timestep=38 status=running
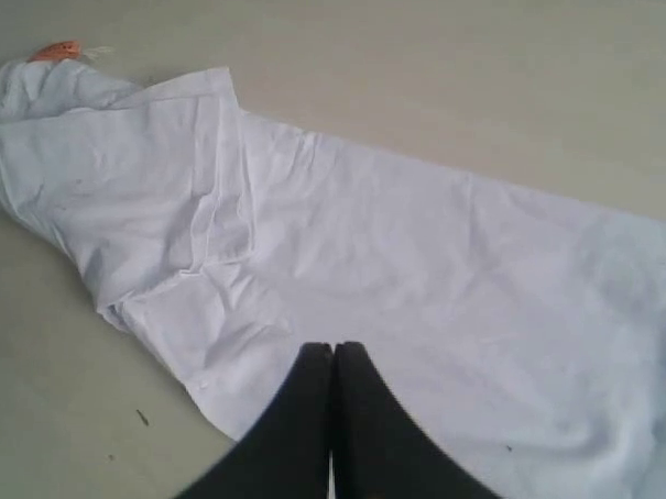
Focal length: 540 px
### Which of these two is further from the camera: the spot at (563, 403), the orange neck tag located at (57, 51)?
The orange neck tag located at (57, 51).

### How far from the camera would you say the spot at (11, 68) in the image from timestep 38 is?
52.8 centimetres.

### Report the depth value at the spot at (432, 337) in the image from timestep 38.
36.5 centimetres.

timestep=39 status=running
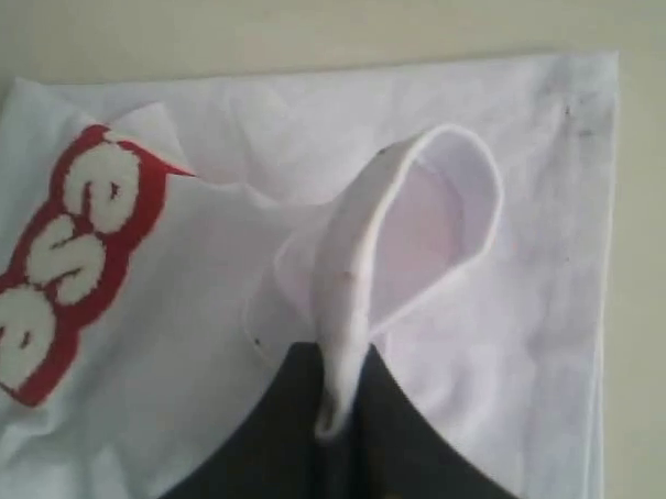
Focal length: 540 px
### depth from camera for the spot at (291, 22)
29.0 centimetres.

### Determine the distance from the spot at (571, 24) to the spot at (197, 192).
19.0 centimetres.

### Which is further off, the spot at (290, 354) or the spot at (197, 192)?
The spot at (197, 192).

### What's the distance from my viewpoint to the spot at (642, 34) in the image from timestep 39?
23.9 centimetres.

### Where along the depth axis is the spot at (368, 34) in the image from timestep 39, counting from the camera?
27.6 centimetres.

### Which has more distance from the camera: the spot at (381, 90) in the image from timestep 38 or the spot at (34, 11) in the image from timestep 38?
The spot at (34, 11) in the image from timestep 38.

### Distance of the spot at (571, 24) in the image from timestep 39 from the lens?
24.8 centimetres.

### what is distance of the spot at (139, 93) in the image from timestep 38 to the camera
46.8 centimetres.

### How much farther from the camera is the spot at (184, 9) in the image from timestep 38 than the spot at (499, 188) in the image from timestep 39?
31.8 centimetres.

